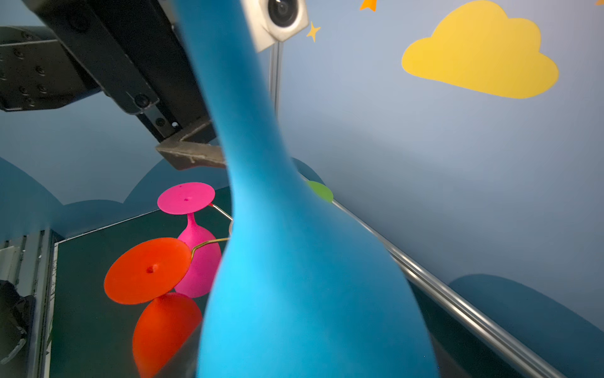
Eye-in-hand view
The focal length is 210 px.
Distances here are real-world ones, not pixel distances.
measured distance the spot at pixel [86, 159] to the spot at pixel [519, 134] - 102 centimetres.
distance the spot at pixel [158, 307] to the spot at pixel [420, 83] - 59 centimetres.
range to the spot at pixel [107, 329] - 43 centimetres.
the spot at pixel [187, 113] → the spot at pixel [107, 329] length - 54 centimetres.
